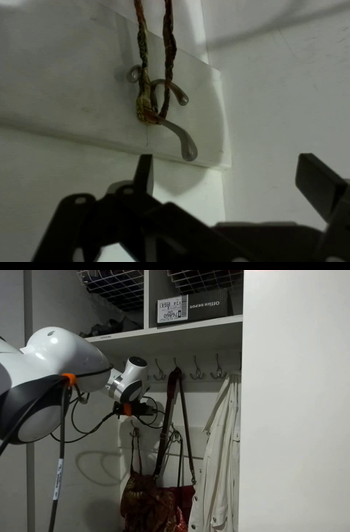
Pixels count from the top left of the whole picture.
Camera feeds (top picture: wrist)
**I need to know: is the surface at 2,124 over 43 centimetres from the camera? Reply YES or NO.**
NO.

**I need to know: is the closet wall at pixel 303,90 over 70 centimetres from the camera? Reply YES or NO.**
NO.

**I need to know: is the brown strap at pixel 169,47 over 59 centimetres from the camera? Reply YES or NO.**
NO.

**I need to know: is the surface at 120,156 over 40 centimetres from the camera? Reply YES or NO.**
NO.

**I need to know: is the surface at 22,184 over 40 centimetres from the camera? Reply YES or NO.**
NO.

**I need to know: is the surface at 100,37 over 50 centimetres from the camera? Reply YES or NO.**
NO.

